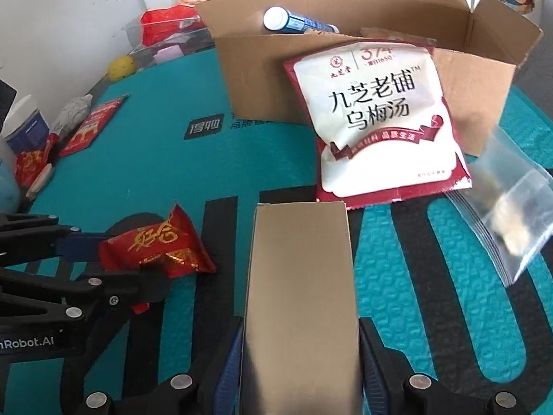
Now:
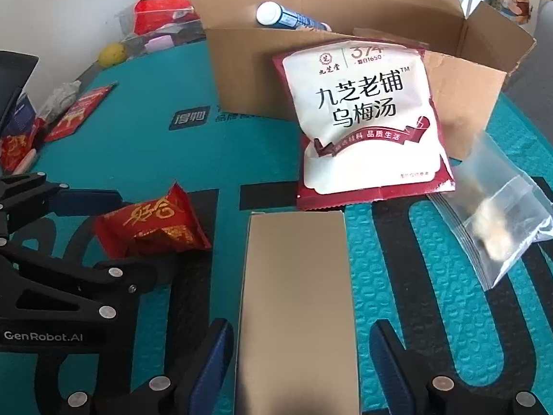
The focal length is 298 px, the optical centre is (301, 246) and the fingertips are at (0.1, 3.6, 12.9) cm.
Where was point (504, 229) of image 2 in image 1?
[521, 223]
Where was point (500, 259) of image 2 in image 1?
[519, 254]
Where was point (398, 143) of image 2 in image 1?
[414, 142]
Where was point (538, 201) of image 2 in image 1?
out of view
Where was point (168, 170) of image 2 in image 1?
[186, 179]
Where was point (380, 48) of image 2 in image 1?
[390, 49]
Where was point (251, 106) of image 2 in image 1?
[265, 112]
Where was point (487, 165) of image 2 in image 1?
[502, 160]
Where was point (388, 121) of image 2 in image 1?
[402, 122]
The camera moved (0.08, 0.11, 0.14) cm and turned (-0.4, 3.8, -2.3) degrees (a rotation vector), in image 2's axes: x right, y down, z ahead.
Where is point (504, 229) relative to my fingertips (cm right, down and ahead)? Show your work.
In image 1: (521, 223)
Lens distortion: too large to triangulate
Depth by eye: about 15.1 cm
Right of the camera: about 12.3 cm
Down from the camera: about -1.0 cm
From the fingertips = (right, down, depth) - fingertips = (12.3, -1.0, 15.1) - (0.1, 3.6, 12.9) = (12.2, -4.6, 2.2) cm
If I closed now, would that point be between the fingertips? no
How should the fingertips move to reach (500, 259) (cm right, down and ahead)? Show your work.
In image 1: (519, 254)
Lens distortion: too large to triangulate
Depth by eye: about 15.3 cm
Right of the camera: about 12.2 cm
Down from the camera: about 0.8 cm
From the fingertips = (right, down, depth) - fingertips = (12.2, 0.8, 15.3) - (0.1, 3.6, 12.9) = (12.1, -2.8, 2.4) cm
If I closed now, would that point be between the fingertips? no
